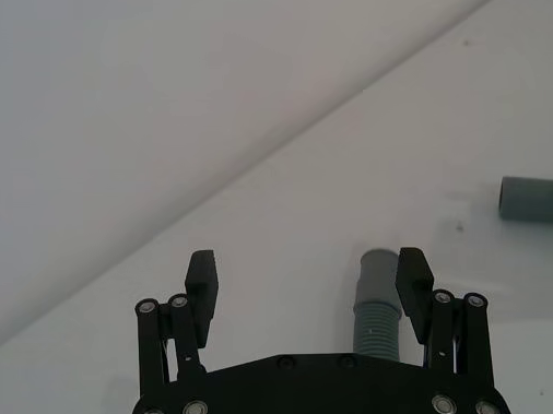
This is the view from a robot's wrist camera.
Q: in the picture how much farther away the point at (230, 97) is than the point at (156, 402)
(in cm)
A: 23.5
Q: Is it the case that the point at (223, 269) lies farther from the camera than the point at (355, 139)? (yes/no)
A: no
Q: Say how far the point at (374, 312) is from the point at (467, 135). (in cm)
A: 21.1
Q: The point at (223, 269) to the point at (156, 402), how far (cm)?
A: 15.7
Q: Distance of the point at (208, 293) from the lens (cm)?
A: 14.9
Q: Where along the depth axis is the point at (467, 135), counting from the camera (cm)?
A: 35.2
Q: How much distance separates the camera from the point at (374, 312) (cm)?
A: 21.1
